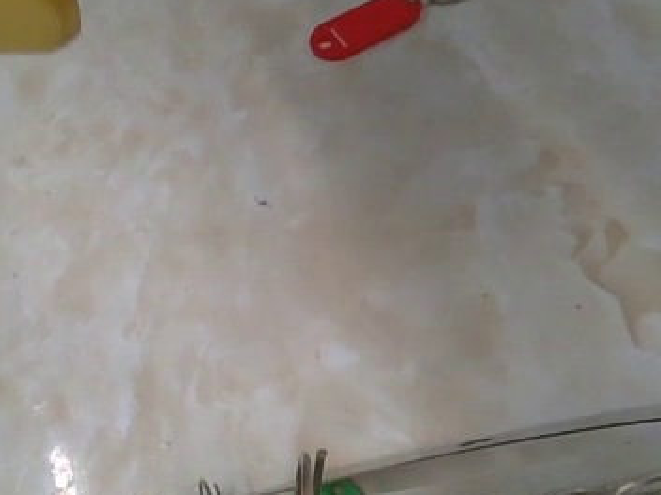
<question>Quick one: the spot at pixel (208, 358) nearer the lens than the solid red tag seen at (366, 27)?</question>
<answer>Yes</answer>
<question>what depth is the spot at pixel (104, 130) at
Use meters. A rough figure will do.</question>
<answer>Approx. 0.30 m</answer>
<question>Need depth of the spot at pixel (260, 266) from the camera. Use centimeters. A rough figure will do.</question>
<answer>Approx. 26 cm</answer>
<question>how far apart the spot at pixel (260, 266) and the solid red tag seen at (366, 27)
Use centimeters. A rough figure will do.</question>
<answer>Approx. 12 cm</answer>
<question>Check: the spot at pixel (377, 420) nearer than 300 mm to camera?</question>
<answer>Yes</answer>
